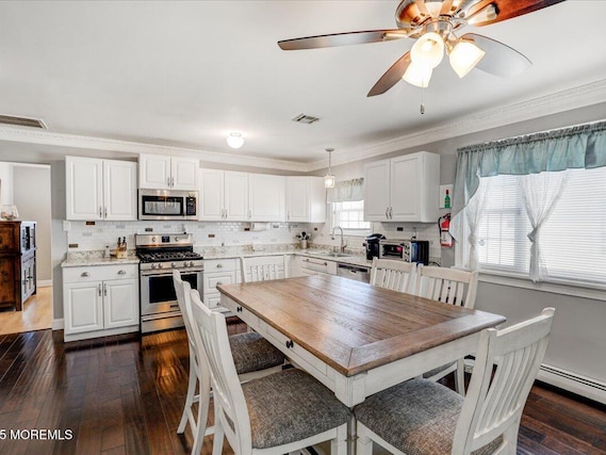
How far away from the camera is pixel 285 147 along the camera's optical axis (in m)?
4.50

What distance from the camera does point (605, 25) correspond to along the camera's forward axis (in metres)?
1.71

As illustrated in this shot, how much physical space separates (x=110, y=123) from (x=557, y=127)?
4.23 meters

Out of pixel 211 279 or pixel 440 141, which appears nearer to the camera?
pixel 440 141

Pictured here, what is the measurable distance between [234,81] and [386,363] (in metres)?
2.18

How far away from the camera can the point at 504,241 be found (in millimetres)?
3029

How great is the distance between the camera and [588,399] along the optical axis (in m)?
2.43

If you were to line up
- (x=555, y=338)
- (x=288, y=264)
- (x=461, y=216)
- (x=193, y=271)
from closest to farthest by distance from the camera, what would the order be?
(x=555, y=338)
(x=461, y=216)
(x=193, y=271)
(x=288, y=264)

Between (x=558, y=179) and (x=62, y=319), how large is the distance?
17.9 feet

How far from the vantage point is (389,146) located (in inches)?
163

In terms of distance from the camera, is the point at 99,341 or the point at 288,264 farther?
the point at 288,264

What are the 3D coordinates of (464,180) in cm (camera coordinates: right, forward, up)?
(164, 322, 47)

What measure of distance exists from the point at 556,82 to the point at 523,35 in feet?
2.91

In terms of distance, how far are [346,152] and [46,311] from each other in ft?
16.4

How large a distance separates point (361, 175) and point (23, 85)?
3.70 metres

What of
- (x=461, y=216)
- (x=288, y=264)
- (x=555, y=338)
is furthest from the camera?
(x=288, y=264)

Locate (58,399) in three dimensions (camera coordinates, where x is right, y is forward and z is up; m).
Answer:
(-1.86, 2.46, -1.30)

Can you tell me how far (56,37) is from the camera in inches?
73.4

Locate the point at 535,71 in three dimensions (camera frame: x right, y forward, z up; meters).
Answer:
(1.64, 2.24, 1.10)

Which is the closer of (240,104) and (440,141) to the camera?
(240,104)

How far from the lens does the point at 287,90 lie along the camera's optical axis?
102 inches

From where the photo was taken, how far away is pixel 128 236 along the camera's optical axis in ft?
14.3

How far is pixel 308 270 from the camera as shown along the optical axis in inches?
187
